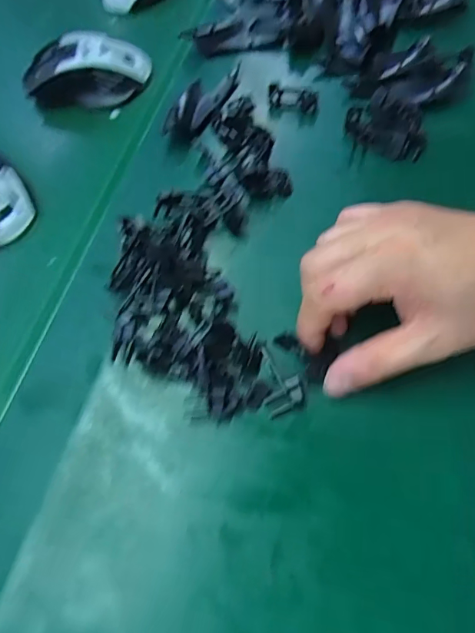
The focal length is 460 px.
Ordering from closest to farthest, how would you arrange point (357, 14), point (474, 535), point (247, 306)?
1. point (474, 535)
2. point (247, 306)
3. point (357, 14)

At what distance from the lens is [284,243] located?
35.1cm

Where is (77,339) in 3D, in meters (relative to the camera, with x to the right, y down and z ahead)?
(-0.108, 0.015, 0.312)

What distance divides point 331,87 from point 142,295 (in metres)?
0.250

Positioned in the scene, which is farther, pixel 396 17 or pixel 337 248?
pixel 396 17

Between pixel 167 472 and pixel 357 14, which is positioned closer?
pixel 167 472

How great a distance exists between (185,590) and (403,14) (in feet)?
1.609

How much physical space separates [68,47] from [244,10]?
16.5cm

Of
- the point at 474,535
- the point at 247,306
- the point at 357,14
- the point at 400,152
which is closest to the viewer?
the point at 474,535

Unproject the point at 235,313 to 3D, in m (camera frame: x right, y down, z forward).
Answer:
(-0.001, -0.002, 0.325)

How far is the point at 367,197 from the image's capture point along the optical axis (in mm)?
371

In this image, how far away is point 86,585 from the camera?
25.5 cm

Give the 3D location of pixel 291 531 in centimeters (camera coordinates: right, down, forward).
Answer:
(3.0, 12.1, 25.8)

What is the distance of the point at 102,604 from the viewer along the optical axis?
251 millimetres

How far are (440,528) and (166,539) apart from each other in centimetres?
15.3

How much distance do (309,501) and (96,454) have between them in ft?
0.428

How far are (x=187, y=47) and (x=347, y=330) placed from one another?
0.993 feet

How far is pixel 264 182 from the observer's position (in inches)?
13.86

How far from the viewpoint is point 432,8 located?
41.4 centimetres

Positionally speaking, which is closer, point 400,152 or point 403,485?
point 403,485

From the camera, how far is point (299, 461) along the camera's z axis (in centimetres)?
27.4

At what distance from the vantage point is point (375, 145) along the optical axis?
36.7 centimetres

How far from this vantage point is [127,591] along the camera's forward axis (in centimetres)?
25.2
